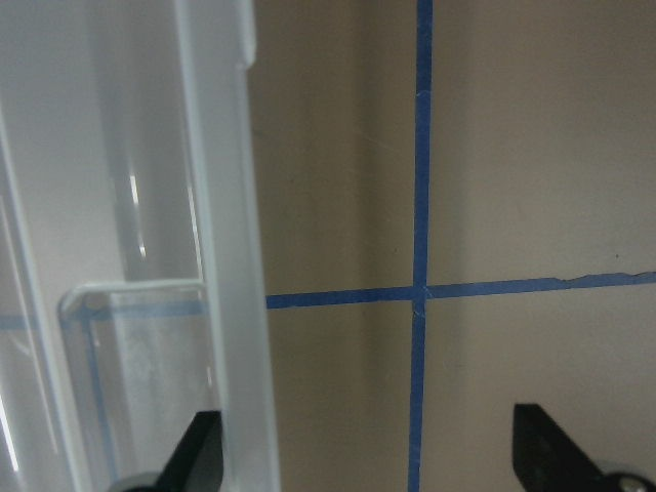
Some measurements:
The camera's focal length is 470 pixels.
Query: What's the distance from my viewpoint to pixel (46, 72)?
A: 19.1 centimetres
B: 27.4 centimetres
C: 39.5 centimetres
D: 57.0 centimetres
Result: B
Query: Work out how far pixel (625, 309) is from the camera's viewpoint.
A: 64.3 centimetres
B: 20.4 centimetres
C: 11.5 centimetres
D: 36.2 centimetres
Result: D
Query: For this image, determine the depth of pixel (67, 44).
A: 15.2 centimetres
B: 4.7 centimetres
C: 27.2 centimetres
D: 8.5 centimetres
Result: C
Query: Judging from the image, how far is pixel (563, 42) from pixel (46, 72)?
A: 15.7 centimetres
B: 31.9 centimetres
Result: B
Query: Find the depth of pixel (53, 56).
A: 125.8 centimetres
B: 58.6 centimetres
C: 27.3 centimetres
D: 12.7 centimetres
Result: C
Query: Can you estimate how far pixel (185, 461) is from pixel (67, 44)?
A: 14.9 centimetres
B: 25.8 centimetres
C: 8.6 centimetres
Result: B
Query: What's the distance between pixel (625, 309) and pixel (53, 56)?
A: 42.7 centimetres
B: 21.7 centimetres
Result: A
